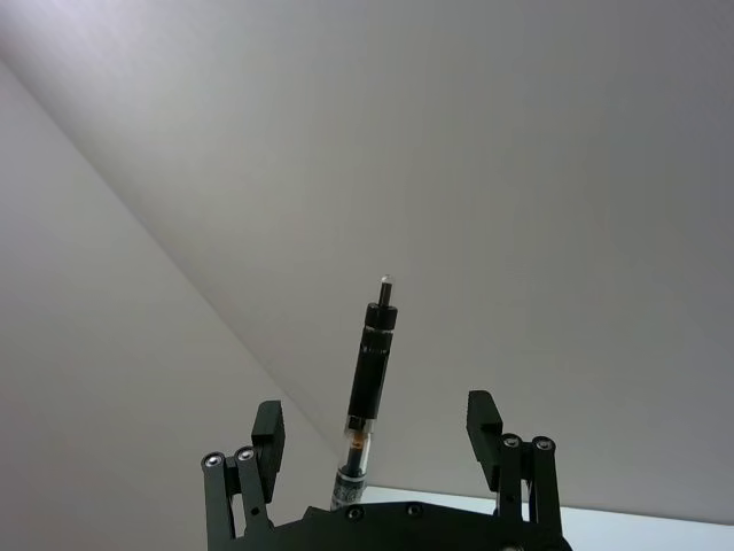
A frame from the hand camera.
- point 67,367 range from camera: 733 mm.
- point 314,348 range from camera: 674 mm.
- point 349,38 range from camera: 315 mm.
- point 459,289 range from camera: 393 mm.
